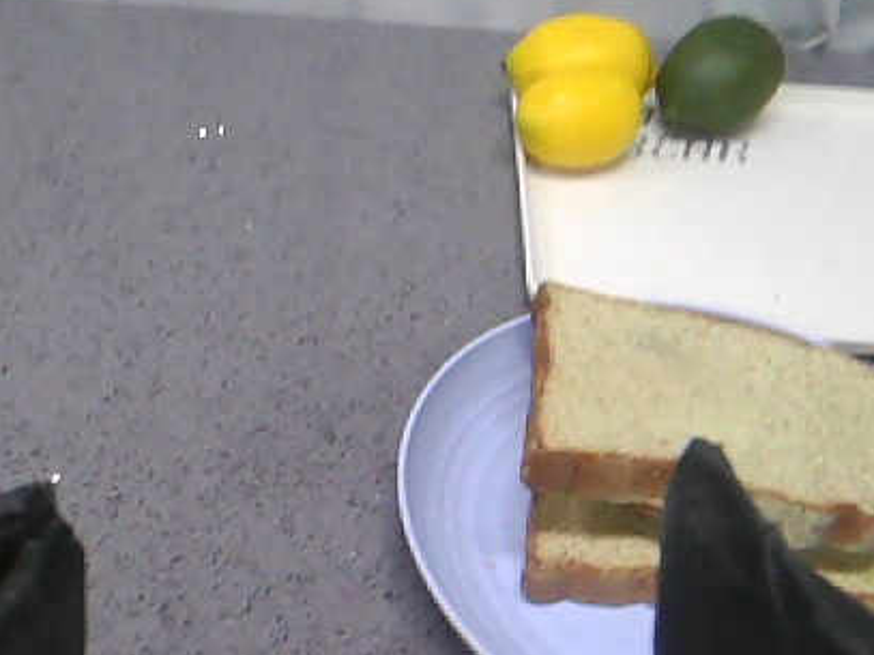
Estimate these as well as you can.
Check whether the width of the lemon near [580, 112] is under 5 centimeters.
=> No
